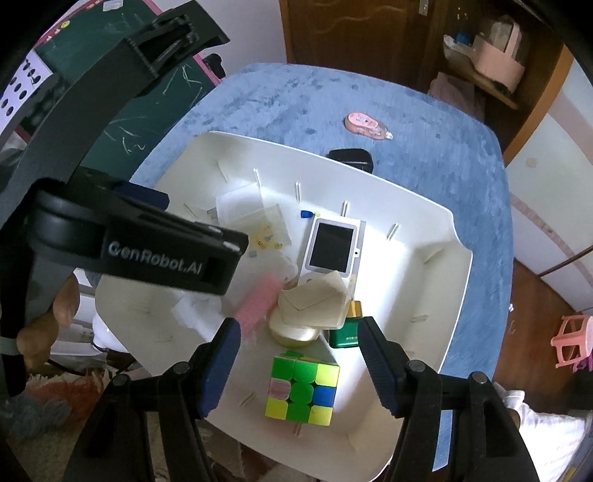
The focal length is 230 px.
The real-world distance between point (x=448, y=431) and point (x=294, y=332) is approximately 229 mm.
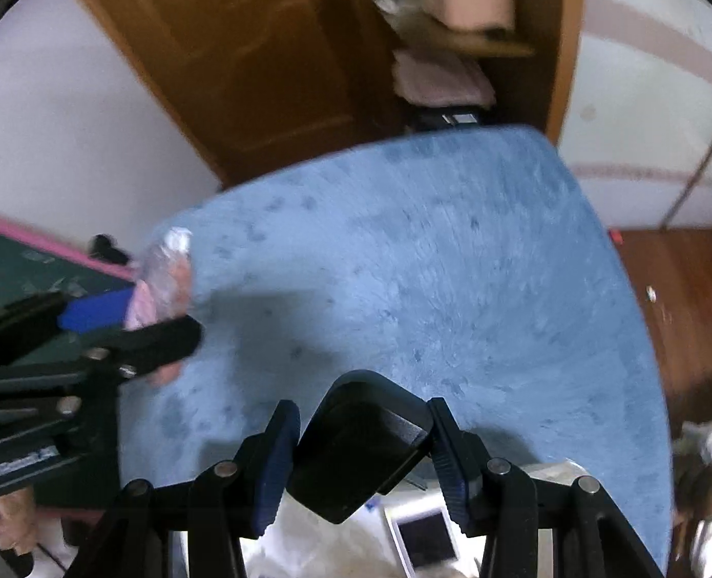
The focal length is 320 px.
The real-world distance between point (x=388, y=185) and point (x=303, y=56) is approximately 963 mm.
